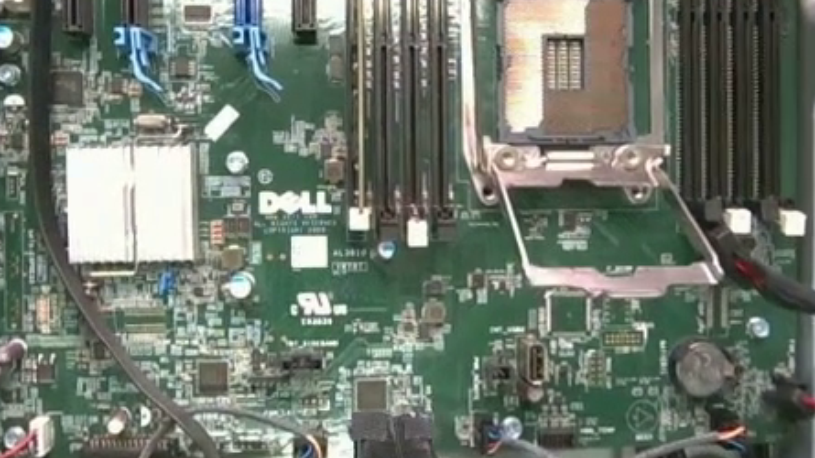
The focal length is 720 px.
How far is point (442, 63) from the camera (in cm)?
26.2
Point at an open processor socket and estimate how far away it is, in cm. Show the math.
Position in the image: (566, 63)
Edges: (463, 132), (666, 91)
Size in the image = sqrt((666 - 463)^2 + (132 - 91)^2) = 207 px
Physical size ≈ 7.8 cm
Depth = focal length * physical size / size in the image = 720 * 7.8 / 207 = 27.1 cm
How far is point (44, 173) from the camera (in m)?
0.26
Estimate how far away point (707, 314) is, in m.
0.27
